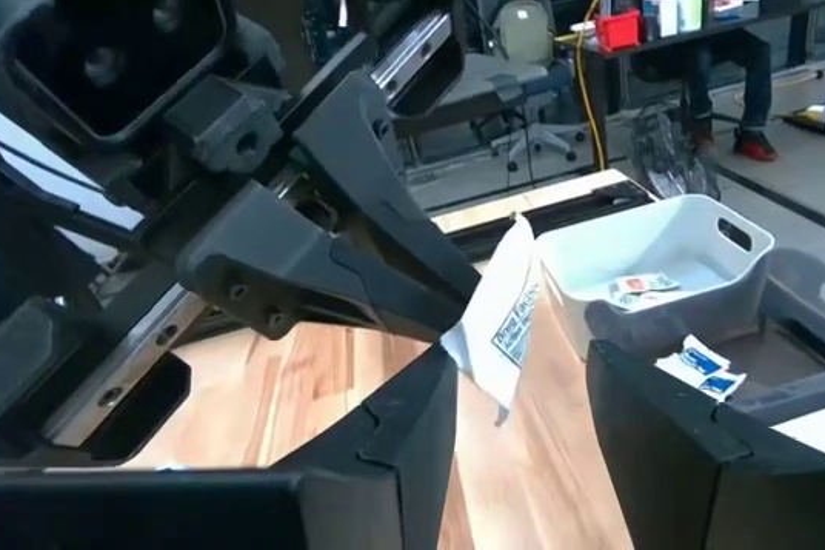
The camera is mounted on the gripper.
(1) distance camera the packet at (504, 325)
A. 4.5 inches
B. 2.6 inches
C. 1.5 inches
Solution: A.
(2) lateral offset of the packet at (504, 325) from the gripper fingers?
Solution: Left 0.2 inches.
